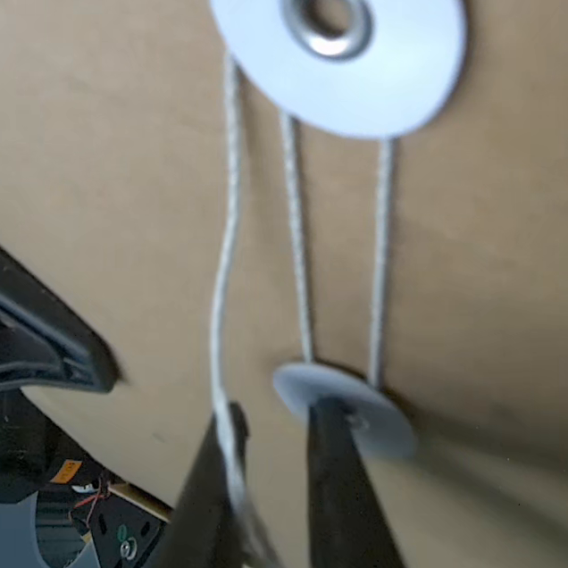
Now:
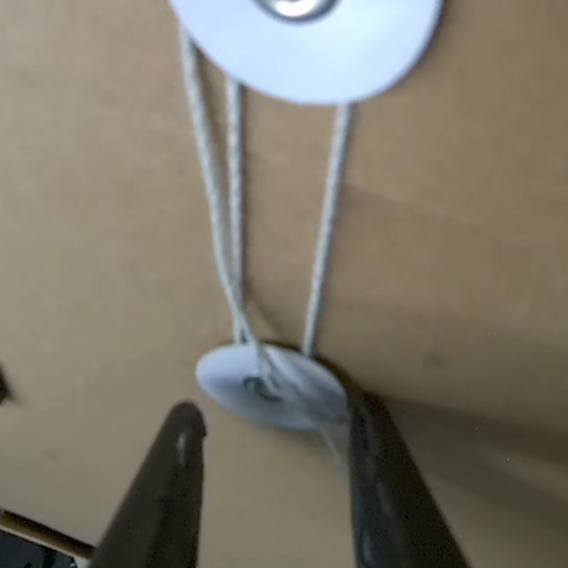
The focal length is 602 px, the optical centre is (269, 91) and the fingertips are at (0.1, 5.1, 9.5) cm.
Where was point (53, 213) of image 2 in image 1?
[146, 220]
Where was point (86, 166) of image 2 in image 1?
[171, 179]
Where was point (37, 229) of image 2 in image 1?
[134, 233]
